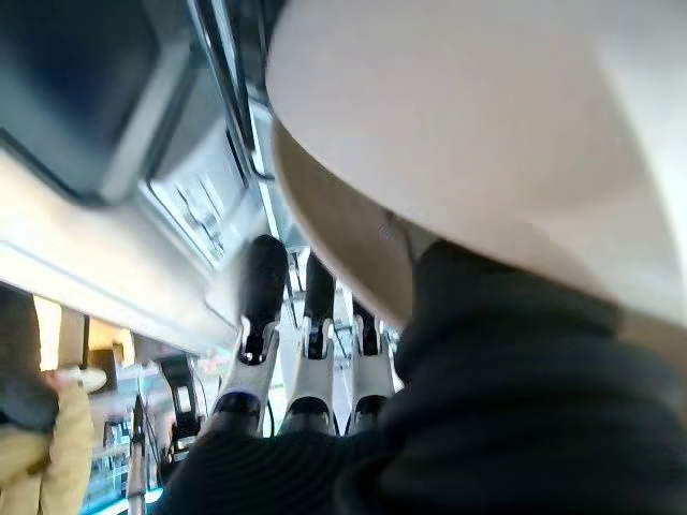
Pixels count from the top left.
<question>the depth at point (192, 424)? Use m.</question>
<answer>1.87</answer>
